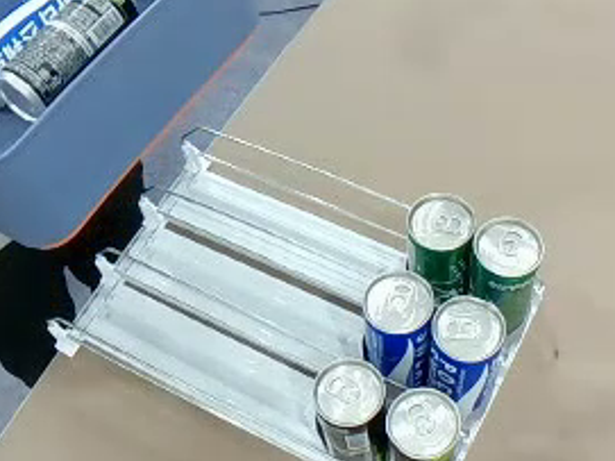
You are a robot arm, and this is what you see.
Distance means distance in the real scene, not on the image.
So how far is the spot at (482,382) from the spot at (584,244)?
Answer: 22.8 centimetres
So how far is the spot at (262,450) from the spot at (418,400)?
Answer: 18.1 centimetres
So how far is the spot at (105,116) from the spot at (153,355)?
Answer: 26.5 centimetres
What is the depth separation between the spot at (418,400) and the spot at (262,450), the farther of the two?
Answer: 12.1 centimetres
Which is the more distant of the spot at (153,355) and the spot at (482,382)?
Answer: the spot at (153,355)
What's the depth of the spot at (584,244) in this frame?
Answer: 74.8 centimetres
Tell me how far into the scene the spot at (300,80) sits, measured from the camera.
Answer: 89.3 centimetres
